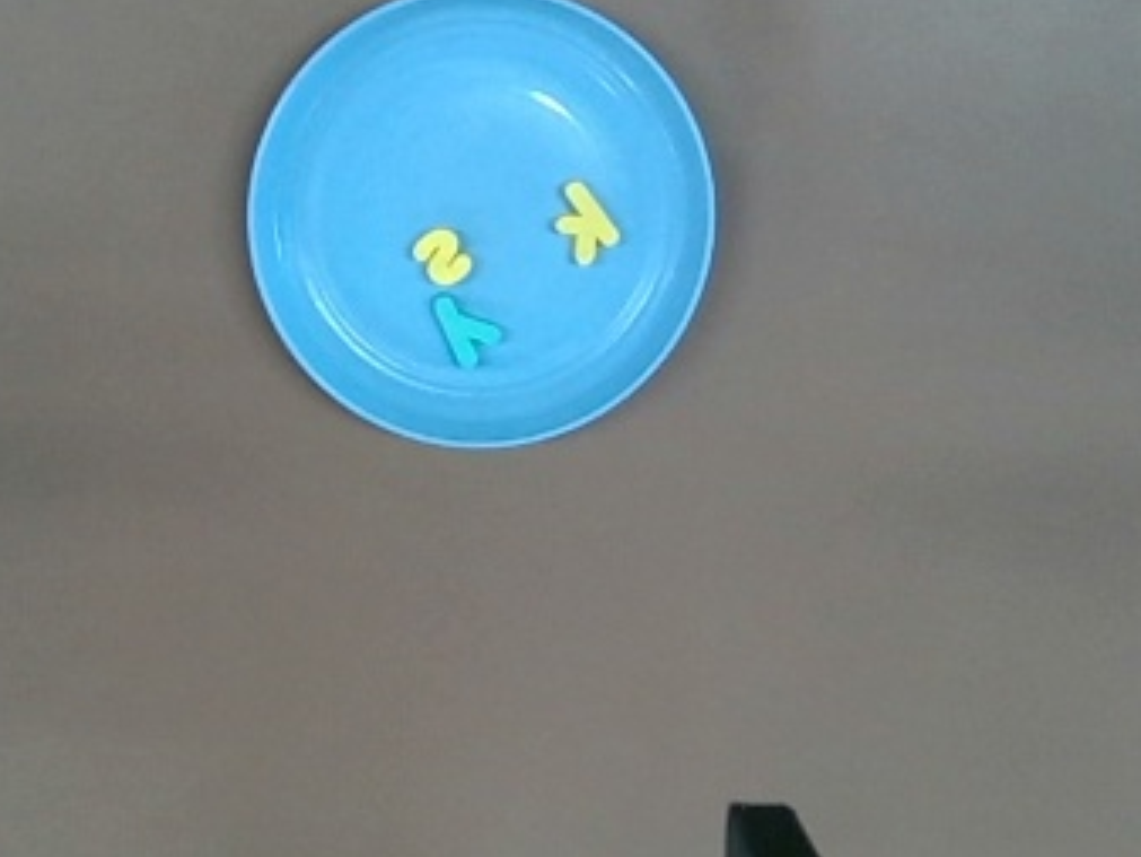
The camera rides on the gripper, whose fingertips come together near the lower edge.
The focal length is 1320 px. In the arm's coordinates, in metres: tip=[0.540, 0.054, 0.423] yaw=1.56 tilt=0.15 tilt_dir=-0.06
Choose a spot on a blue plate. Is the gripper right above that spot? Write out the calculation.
Blue plate: pixel (353, 340)
Where the gripper would land: (408, 248)
Offset right in the image: about -0.026 m
Offset up in the image: about -0.039 m
Image right, in the arm's axes = (cos(yaw), sin(yaw)) = (cos(1.56), sin(1.56)) = (0.011, 1.000)
Image up, in the arm's axes = (-sin(yaw), cos(yaw)) = (-1.000, 0.011)
Move = offset right * image right + offset up * image up = -0.026 * (0.011, 1.000) + (-0.039) * (-1.000, 0.011) = (0.039, -0.026) m
Target = tip + move = (0.540, 0.054) + (0.039, -0.026) = (0.579, 0.028) m
Distance to move = sqrt(0.039^2 + (-0.026)^2) = 0.047 m
Lined up (within 0.02 m)? 0.047 >= 0.02, so no
